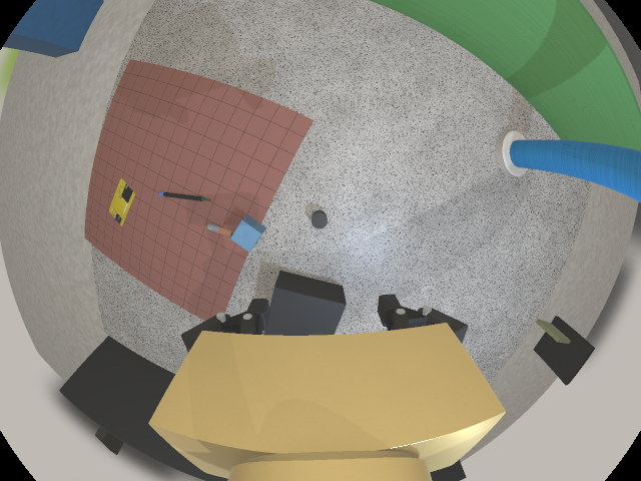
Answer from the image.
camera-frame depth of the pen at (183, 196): 0.337 meters
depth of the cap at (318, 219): 0.337 meters
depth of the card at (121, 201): 0.341 meters
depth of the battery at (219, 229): 0.353 meters
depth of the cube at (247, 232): 0.328 meters
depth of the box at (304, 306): 0.340 meters
